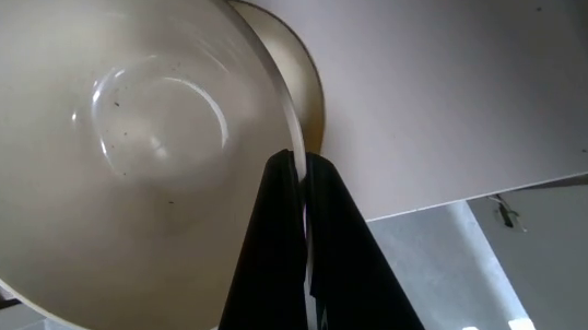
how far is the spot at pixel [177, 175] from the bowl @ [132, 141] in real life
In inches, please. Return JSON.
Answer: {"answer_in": 1.1}
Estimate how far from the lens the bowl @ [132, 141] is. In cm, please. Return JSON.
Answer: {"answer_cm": 17.8}
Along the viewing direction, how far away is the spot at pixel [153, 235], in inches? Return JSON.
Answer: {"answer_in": 6.9}
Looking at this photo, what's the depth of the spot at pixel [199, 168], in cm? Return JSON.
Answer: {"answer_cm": 17.8}
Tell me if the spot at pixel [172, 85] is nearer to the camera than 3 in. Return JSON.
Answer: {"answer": false}
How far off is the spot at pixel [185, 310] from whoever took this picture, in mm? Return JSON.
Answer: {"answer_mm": 148}
